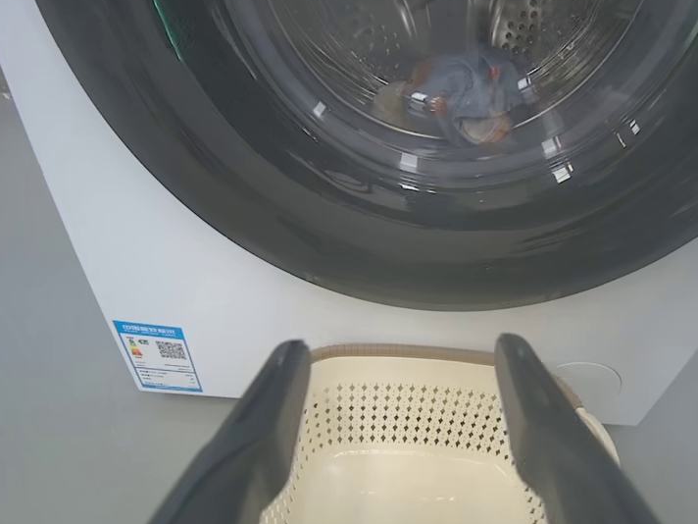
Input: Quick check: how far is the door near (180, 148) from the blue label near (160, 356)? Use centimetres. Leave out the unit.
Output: 26.9
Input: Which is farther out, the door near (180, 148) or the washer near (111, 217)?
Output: washer
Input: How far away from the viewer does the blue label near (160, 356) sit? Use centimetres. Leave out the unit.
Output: 50.9
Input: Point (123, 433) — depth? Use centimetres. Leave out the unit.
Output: 53.9
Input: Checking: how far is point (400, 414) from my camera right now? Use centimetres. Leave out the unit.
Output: 49.5
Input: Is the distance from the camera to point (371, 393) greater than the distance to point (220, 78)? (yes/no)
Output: Yes
